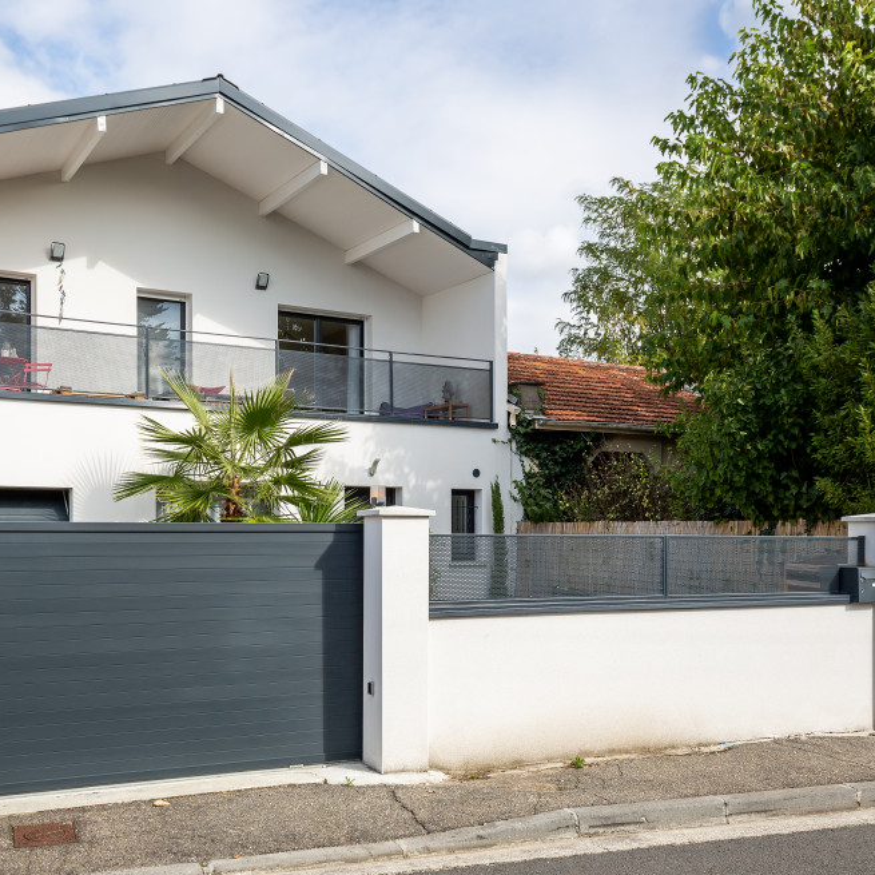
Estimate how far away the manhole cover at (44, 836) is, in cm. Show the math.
Endpoints: (12, 837), (76, 832)
True span ≈ 37.2 cm
Apparent span = √((76 - 12)² + (837 - 832)²) = 64 px
Focal length ≈ 1040 px
Distance = focal length · true span / apparent span = 1040 · 37.2 / 64 = 604.5 cm
